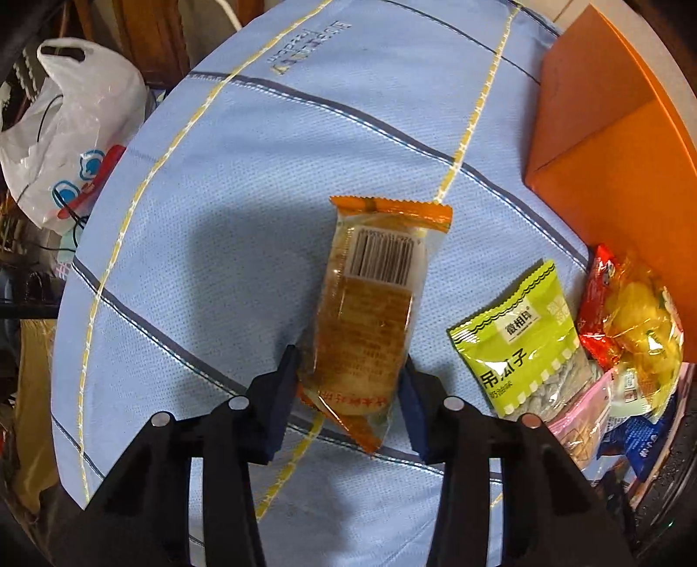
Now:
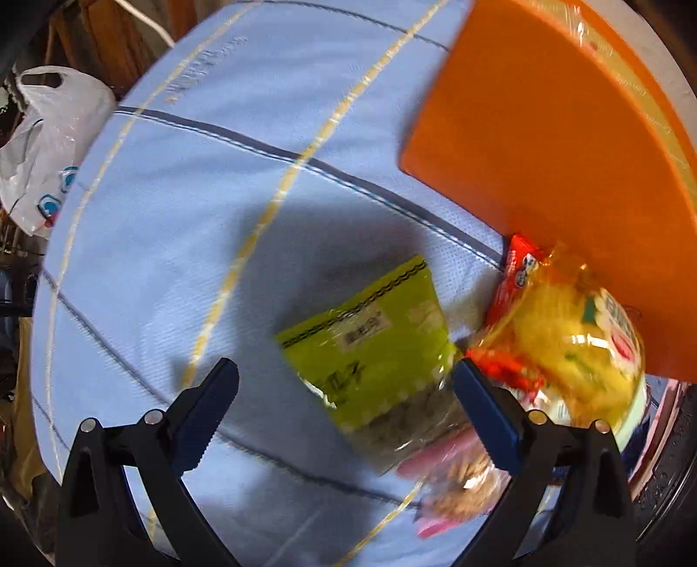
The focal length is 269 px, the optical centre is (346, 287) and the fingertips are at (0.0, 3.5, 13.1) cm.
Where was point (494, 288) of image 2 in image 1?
[583, 288]
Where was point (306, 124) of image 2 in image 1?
[443, 127]
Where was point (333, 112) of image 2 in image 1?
[468, 122]
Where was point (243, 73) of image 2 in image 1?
[354, 59]
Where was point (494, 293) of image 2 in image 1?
[584, 291]
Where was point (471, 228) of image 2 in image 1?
[570, 238]
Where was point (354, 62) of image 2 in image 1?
[462, 74]
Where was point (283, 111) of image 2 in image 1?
[412, 107]
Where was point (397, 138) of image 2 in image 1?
[517, 155]
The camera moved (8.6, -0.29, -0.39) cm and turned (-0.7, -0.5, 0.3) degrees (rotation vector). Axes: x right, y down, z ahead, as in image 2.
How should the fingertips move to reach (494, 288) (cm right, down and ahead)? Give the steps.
Match in image 1: (583, 288)
Lens distortion: too large to triangulate
Depth ~ 13.9 cm
Right of the camera ~ 8.6 cm
Down from the camera ~ 0.1 cm
From the fingertips = (right, down, depth) - fingertips = (8.6, 0.1, 13.9) - (0.0, 3.5, 13.1) = (8.6, -3.4, 0.8) cm
Would the fingertips close on that exact spot? no
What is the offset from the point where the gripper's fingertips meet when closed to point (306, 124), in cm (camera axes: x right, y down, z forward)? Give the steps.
Match in image 1: (443, 127)
Lens distortion: too large to triangulate
Depth ~ 13.7 cm
Right of the camera ~ -2.4 cm
Down from the camera ~ -9.7 cm
From the fingertips = (right, down, depth) - fingertips = (-2.4, -9.7, 13.7) - (0.0, 3.5, 13.1) = (-2.4, -13.2, 0.6) cm
Would the fingertips close on that exact spot? no
